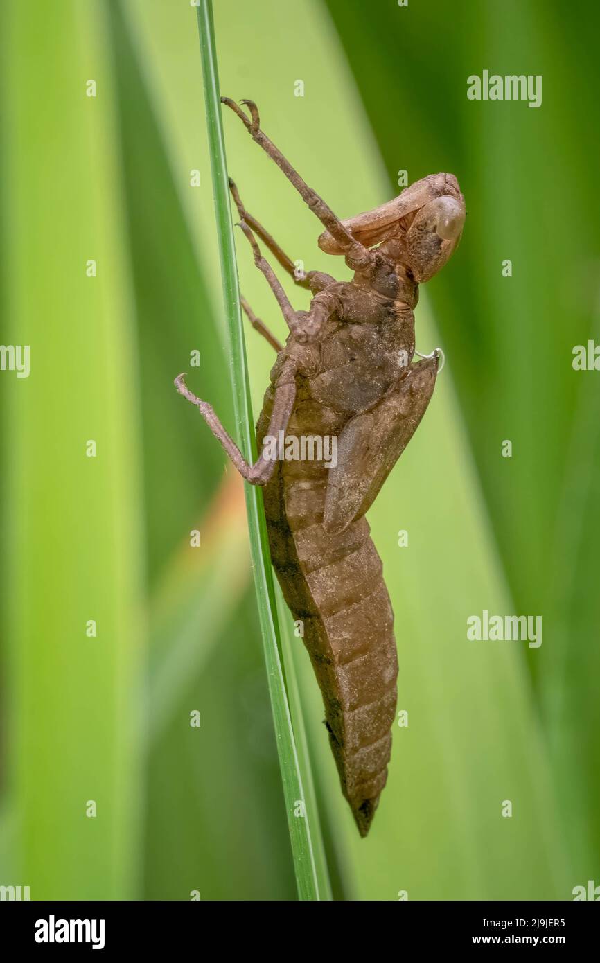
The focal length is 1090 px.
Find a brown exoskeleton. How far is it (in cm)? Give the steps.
Pixel: (372, 432)
Endpoints: (256, 109), (360, 831)
Size in pixels = sqrt((360 - 256)^2 + (831 - 109)^2) = 729 px
Physical size: about 4.6 cm
Depth = focal length * physical size / size in pixels = 1090 * 4.6 / 729 = 6.9 cm
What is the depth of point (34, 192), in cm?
6.5
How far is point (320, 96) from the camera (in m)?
0.07
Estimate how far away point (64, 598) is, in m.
0.06
